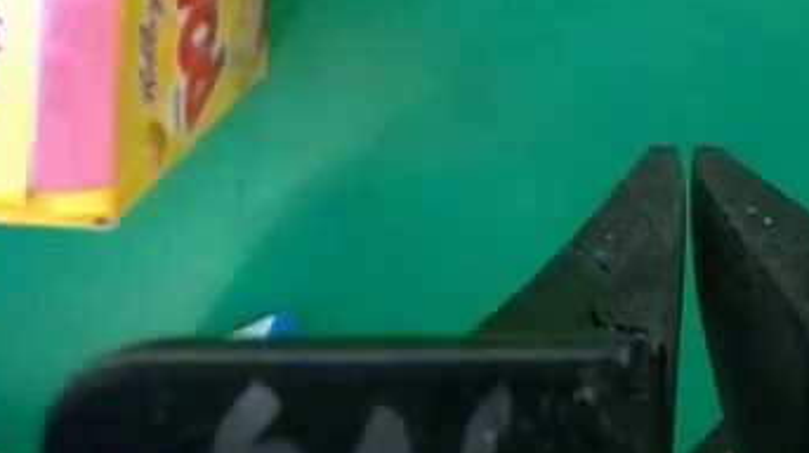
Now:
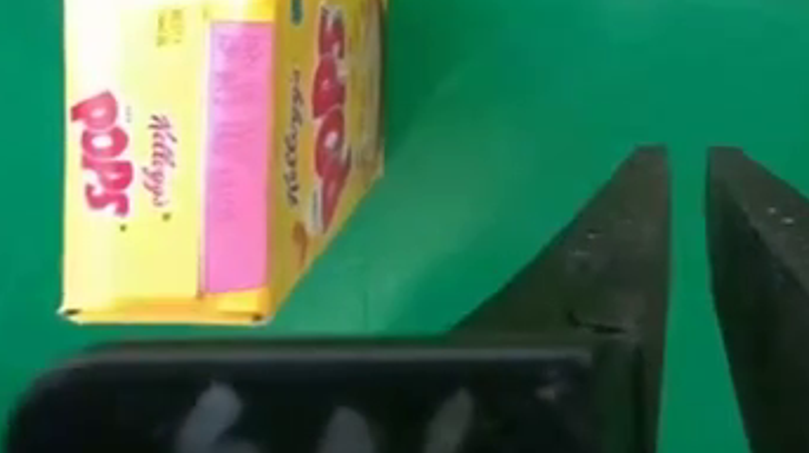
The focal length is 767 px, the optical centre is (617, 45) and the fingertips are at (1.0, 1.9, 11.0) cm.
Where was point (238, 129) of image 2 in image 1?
[80, 14]
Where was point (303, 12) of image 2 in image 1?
out of view
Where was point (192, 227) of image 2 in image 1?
[21, 120]
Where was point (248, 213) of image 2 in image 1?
[91, 107]
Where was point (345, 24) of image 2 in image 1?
out of view
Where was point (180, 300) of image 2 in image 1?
[6, 199]
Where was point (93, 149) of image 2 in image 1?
out of view
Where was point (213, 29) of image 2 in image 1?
out of view
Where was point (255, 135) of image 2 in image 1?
[102, 23]
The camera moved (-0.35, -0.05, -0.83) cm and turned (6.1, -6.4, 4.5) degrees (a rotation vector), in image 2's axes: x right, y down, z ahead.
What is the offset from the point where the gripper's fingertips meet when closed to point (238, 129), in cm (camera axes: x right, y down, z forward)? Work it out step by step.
Match in image 1: (80, 14)
Lens distortion: small
Without the rotation = (80, 14) rotated by (-6.1, 6.4, -4.5) degrees = (199, 131)
Parallax in x = 199 − 238 = -39 px
Pixels from centre = 199 − 617 = -418 px
Depth = (focal length × move right − pixels from centre × move ahead) ÷ parallax = (767 × (-0.35) − (-418) × (-0.83)) ÷ (-39) = (-268.45 − 346.94) ÷ (-39) = -615.39 ÷ (-39) = 15.8 cm
Right of the camera = (x − centre x) × depth ÷ focal length = (238 − 617) × 15.8 ÷ 767 = -7.8 cm
Down from the camera = (y − centre y) × depth ÷ focal length = (129 − 45) × 15.8 ÷ 767 = 1.7 cm
From the fingertips = (right, down, depth) − fingertips = (-7.8, 1.7, 15.8) − (1.0, 1.9, 11.0) = (-8.8, -0.2, 4.8) cm
If I closed now, would that point be between the fingertips? no
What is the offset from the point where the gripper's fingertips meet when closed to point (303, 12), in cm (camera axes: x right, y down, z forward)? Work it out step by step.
Match in image 1: out of view, so can't triangulate
Estimated depth ≈ 17.1 cm
Right of the camera = (x − centre x) × depth ÷ focal length = (303 − 617) × 17.1 ÷ 767 = -7.0 cm
Down from the camera = (y − centre y) × depth ÷ focal length = (12 − 45) × 17.1 ÷ 767 = -0.7 cm
From the fingertips = (right, down, depth) − fingertips = (-7.0, -0.7, 17.1) − (1.0, 1.9, 11.0) = (-8.0, -2.6, 6.1) cm
If I closed now, would that point be between the fingertips? no
